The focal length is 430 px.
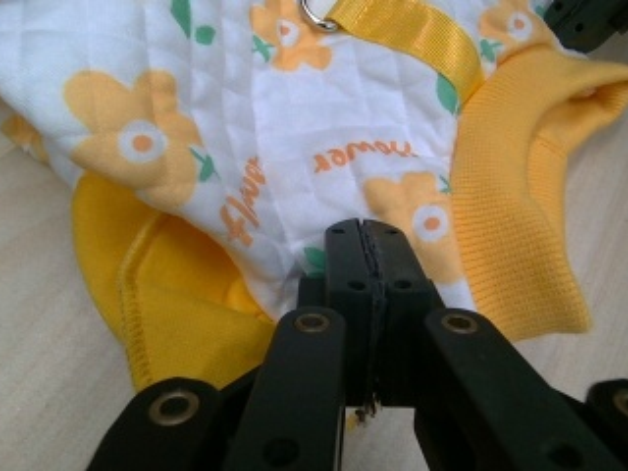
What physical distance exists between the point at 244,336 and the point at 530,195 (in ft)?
0.25

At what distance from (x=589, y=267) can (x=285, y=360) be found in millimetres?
124

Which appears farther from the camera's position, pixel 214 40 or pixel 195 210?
pixel 214 40

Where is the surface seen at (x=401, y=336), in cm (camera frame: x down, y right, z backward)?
(1.9, 1.6, -7.8)

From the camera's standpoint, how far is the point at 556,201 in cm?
11.4

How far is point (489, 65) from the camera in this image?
13.4 centimetres

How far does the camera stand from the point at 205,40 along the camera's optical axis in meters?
0.11

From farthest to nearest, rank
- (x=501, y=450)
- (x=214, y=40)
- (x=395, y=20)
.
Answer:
(x=395, y=20), (x=214, y=40), (x=501, y=450)

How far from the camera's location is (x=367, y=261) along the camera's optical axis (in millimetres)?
89

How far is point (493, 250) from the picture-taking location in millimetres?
99

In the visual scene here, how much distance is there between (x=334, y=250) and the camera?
0.299ft

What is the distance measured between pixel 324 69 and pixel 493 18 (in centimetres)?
5.8

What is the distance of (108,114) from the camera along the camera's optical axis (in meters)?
0.09

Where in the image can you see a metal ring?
(313, 18)

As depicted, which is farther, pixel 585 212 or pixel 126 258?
pixel 585 212

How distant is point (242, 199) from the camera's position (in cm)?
9.8

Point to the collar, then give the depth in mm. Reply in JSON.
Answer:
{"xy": [515, 207], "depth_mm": 98}

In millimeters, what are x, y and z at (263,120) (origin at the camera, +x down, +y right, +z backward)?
(-33, -14, -123)

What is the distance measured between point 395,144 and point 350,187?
21 millimetres
